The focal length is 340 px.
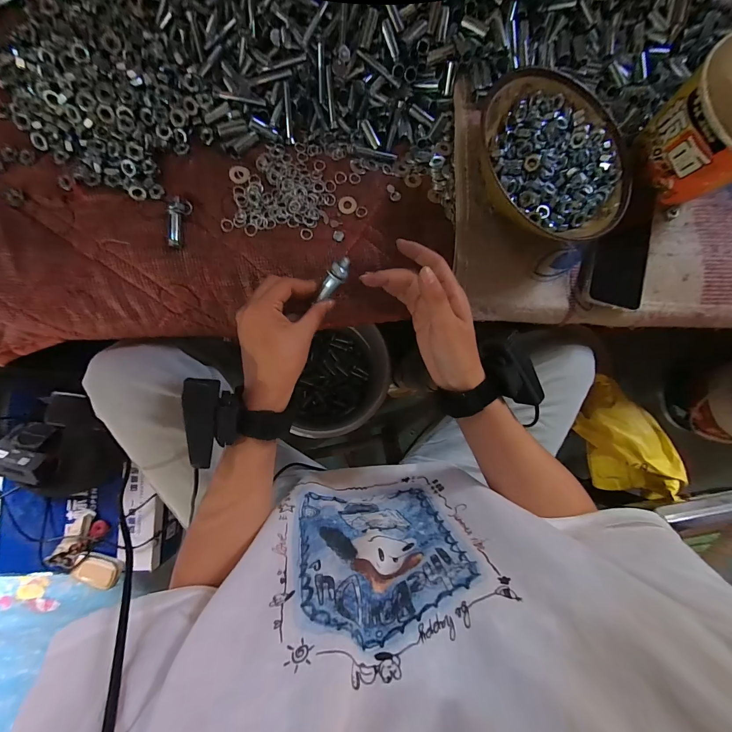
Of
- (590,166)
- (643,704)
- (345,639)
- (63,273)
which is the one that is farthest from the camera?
(590,166)

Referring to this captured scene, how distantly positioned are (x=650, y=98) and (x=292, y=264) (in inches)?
20.02

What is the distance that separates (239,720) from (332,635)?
2.23 inches

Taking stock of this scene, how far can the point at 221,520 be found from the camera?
29.8 centimetres

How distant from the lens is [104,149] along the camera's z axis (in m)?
0.362

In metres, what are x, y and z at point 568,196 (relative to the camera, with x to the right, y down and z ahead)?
(0.228, -0.191, 0.381)

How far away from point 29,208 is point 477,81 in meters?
0.516

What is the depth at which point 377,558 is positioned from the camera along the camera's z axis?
0.916 ft

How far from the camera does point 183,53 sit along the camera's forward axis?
365mm

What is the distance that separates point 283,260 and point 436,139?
253 mm

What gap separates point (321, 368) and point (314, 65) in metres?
0.517

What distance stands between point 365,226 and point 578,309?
0.929 feet

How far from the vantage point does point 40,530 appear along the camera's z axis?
0.534 m

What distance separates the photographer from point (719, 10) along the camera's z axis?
0.435 m

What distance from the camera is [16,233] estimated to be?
0.345m

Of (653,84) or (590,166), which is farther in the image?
(653,84)

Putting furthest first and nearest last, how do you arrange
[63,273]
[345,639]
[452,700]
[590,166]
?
[590,166] → [63,273] → [345,639] → [452,700]

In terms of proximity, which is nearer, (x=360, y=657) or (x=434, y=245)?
(x=360, y=657)

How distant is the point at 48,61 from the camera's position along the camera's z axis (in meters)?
0.338

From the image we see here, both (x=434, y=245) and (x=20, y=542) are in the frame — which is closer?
(x=434, y=245)

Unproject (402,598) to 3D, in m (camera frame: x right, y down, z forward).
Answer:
(0.025, 0.164, 0.238)

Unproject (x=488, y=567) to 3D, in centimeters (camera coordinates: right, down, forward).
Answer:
(8.6, 14.1, 23.8)

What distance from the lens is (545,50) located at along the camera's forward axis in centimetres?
40.8
